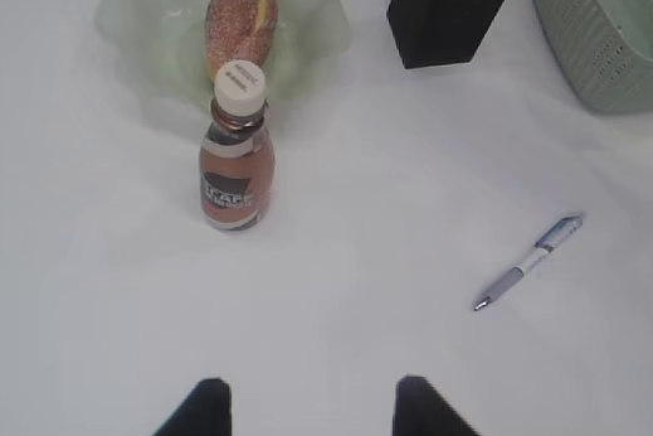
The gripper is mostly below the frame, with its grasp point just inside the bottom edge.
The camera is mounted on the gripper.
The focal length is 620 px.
The bottle @ [238, 159] is to the right of the end effector, true? Return a boolean. False
how much further forward from the jaw tips to the bottle @ [238, 159]
Tell me briefly. About 0.326 metres, forward only.
